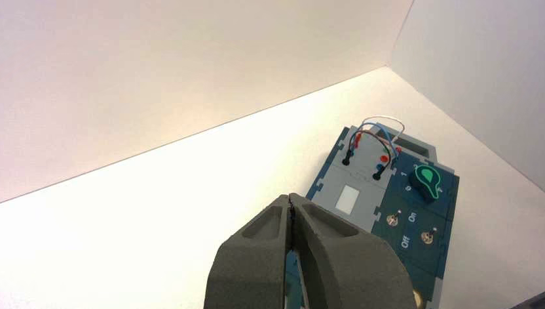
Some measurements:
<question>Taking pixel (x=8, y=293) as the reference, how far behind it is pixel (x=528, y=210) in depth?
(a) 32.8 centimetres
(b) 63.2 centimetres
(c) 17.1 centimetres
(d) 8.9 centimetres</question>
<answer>c</answer>
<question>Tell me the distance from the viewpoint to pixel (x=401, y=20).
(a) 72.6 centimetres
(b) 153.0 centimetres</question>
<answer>a</answer>
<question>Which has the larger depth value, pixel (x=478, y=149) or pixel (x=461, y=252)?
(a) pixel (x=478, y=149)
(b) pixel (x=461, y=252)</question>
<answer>a</answer>
